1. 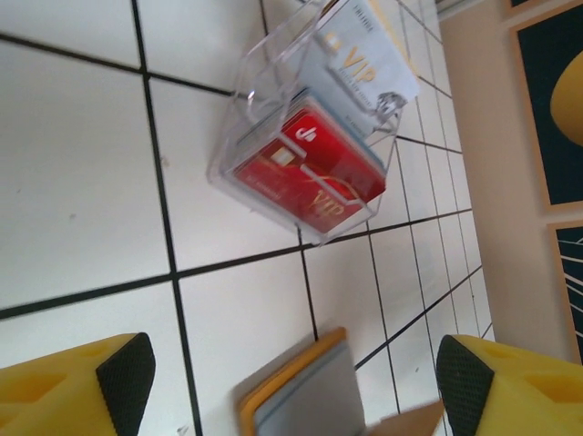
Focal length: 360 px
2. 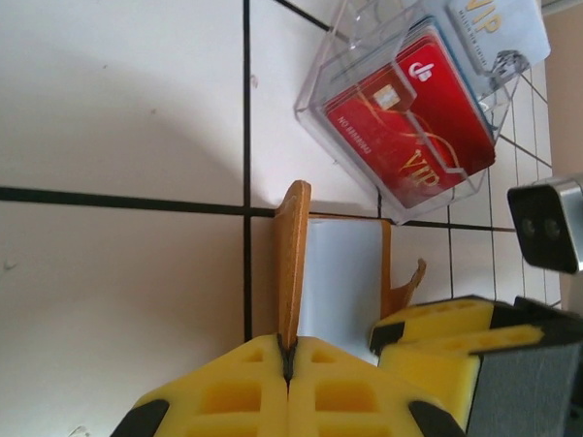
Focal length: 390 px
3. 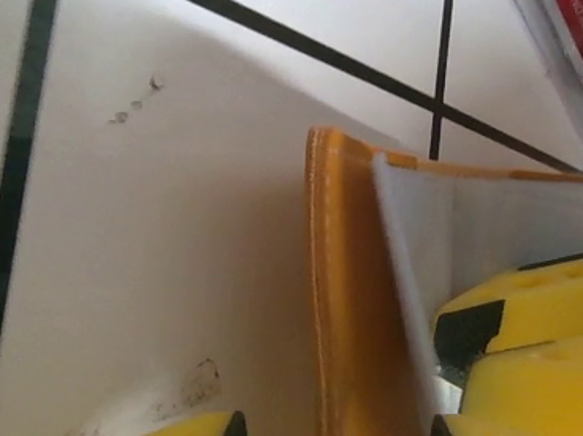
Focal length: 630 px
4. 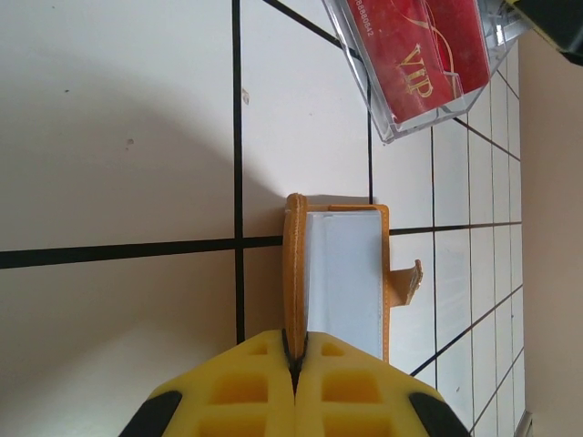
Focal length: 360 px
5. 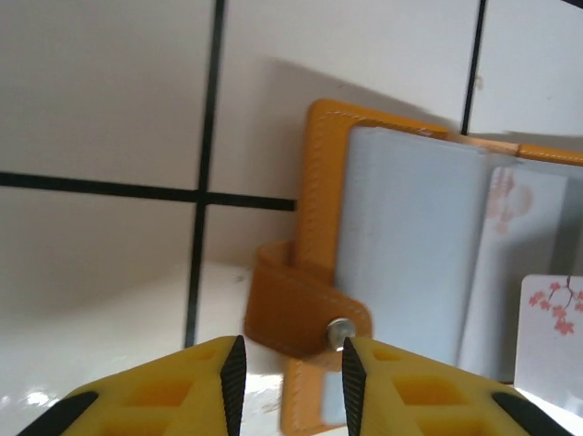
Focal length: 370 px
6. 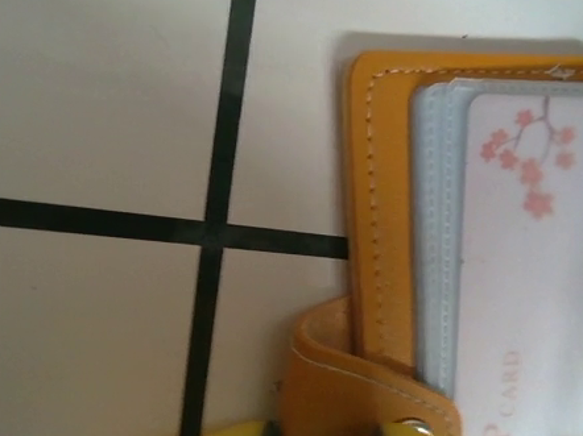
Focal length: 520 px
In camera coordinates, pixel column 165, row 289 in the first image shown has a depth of 167 millimetres.
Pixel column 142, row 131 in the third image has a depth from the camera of 106 millimetres.
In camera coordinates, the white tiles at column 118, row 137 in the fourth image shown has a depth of 102 millimetres.
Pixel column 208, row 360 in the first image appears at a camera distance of 179 millimetres.
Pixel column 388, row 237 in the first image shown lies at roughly 356 millimetres from the camera.
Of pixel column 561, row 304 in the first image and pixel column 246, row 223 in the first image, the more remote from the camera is pixel column 561, row 304 in the first image.
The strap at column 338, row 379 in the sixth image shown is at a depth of 90 millimetres.
